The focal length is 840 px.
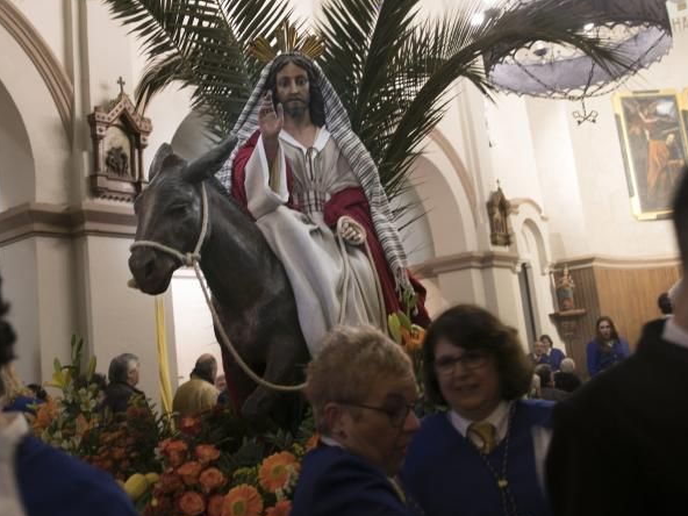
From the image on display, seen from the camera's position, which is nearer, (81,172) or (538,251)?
(81,172)

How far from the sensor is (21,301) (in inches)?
289

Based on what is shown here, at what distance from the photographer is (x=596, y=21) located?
367 inches

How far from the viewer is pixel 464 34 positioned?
22.4ft

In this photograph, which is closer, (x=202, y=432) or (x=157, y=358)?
(x=202, y=432)

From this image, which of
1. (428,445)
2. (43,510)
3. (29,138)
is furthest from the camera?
(29,138)

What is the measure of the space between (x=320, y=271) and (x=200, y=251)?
55cm

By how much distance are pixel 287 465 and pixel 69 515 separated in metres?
1.97

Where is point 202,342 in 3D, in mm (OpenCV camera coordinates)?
(-1843, 1095, 10970)

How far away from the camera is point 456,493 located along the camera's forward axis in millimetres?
2424

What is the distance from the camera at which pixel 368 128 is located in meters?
5.74

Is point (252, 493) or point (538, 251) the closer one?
point (252, 493)

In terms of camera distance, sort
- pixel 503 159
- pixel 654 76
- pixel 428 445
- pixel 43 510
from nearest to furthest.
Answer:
1. pixel 43 510
2. pixel 428 445
3. pixel 503 159
4. pixel 654 76

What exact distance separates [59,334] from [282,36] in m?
3.50

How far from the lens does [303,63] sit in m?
4.61

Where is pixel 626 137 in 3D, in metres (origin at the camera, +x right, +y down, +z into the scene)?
(6.69, -2.87, 20.50)

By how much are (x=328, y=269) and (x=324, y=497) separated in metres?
2.09

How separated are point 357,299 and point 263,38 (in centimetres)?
249

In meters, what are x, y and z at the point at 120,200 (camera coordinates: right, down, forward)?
(-2.09, -0.53, 7.73)

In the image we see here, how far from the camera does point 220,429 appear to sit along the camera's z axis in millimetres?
3814

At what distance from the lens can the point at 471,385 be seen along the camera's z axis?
2.51 meters

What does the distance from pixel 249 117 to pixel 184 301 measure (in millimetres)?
6596

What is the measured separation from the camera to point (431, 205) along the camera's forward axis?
14.5 meters
